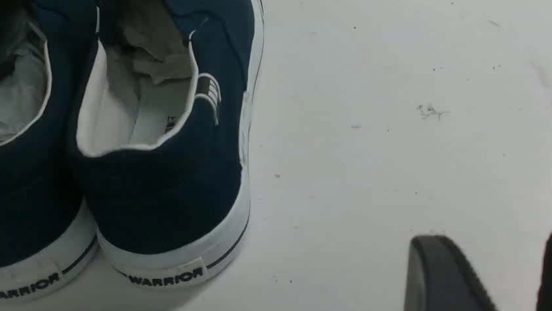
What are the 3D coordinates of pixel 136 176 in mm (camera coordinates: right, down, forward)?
(-53, 8, 222)

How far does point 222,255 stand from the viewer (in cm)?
26.5

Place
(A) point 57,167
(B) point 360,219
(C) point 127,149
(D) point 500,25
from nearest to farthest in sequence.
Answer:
1. (C) point 127,149
2. (A) point 57,167
3. (B) point 360,219
4. (D) point 500,25

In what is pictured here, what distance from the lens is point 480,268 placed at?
25.8cm

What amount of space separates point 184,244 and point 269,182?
0.070 meters

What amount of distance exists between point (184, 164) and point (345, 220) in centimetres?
9.0

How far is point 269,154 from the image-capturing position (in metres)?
0.315

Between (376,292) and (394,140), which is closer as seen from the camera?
(376,292)

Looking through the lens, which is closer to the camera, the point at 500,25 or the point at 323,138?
the point at 323,138

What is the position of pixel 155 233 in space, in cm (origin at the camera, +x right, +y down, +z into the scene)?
(-4.9, 3.2, 23.9)

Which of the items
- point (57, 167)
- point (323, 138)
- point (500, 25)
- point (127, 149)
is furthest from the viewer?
point (500, 25)

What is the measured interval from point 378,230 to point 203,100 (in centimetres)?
10.1

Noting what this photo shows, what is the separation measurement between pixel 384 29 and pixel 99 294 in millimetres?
239

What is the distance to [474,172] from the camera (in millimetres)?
294

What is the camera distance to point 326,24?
39.4 cm

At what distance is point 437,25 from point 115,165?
0.244 m

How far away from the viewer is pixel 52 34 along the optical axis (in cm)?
28.2

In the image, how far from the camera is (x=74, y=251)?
26.5 centimetres

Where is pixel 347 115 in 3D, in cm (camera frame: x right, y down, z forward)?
(4.0, -2.2, 33.1)

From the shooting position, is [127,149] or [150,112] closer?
[127,149]

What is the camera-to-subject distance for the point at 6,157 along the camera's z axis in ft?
0.754

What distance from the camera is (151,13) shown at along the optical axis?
31.2cm

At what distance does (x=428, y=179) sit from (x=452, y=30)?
127 mm
